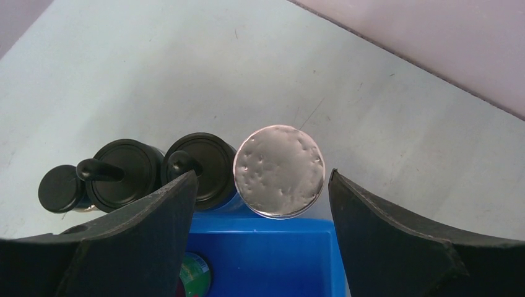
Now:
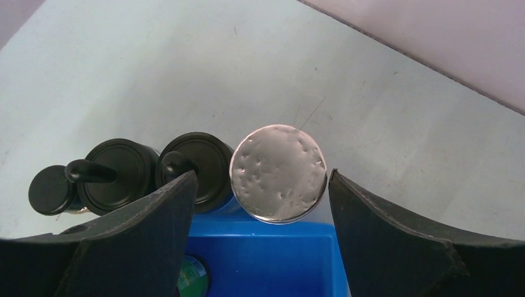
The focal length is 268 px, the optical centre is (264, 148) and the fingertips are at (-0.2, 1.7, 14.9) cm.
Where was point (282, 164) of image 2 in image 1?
[283, 163]
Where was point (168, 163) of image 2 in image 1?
[174, 161]
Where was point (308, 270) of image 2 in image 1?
[308, 267]
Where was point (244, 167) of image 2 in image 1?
[247, 165]
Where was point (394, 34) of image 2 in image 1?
[391, 38]
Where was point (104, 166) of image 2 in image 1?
[112, 165]
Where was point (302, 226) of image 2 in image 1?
[302, 222]
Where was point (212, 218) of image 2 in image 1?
[215, 215]
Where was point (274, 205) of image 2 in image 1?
[275, 200]
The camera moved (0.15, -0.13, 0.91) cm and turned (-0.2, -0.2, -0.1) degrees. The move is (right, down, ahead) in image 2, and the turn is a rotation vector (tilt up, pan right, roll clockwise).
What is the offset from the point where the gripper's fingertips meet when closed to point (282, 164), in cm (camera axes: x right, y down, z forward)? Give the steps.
Match in image 1: (283, 163)
Lens distortion: small
Corrected for the turn = (283, 163) rotated by (0.2, 0.2, 0.1) degrees = (284, 162)
Parallax in x = 284 − 282 = 2 px, too small to triangulate
Estimated depth ≈ 15.4 cm
Right of the camera = (x − centre x) × depth / focal length = (282 − 264) × 15.4 / 268 = 1.0 cm
Down from the camera = (y − centre y) × depth / focal length = (164 − 148) × 15.4 / 268 = 0.9 cm
From the fingertips = (right, down, depth) − fingertips = (1.0, 0.9, 15.4) − (-0.2, 1.7, 14.9) = (1.2, -0.8, 0.5) cm
Would the fingertips close on that exact spot? maybe
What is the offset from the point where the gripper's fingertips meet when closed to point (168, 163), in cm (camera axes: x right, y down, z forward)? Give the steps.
Match in image 1: (174, 161)
Lens distortion: small
Corrected for the turn = (174, 161) rotated by (0.2, 0.2, 0.1) degrees = (175, 160)
Parallax in x = 175 − 168 = 7 px, too small to triangulate
Estimated depth ≈ 16.4 cm
Right of the camera = (x − centre x) × depth / focal length = (168 − 264) × 16.4 / 268 = -5.9 cm
Down from the camera = (y − centre y) × depth / focal length = (163 − 148) × 16.4 / 268 = 0.9 cm
From the fingertips = (right, down, depth) − fingertips = (-5.9, 0.9, 16.4) − (-0.2, 1.7, 14.9) = (-5.7, -0.8, 1.5) cm
Would the fingertips close on that exact spot? no
